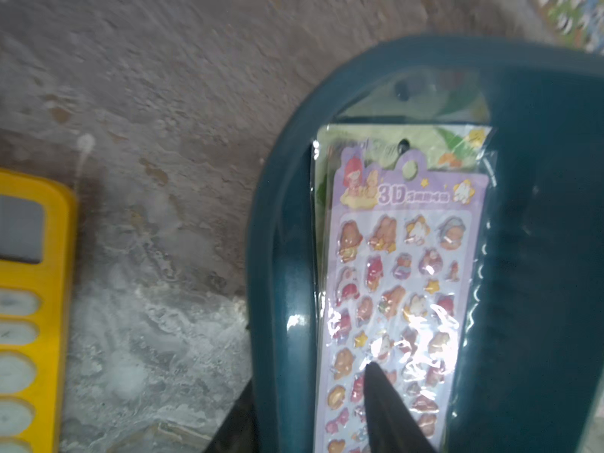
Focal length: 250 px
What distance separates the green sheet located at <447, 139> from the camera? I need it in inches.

Around 4.1 in.

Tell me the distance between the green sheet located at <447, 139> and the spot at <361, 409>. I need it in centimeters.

Around 12.5 cm.

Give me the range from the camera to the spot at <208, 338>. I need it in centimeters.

Around 12.8 cm.

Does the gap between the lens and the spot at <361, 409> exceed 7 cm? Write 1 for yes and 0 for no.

1

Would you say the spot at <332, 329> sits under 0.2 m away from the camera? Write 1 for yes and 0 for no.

1

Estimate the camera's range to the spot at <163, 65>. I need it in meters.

Around 0.100 m.

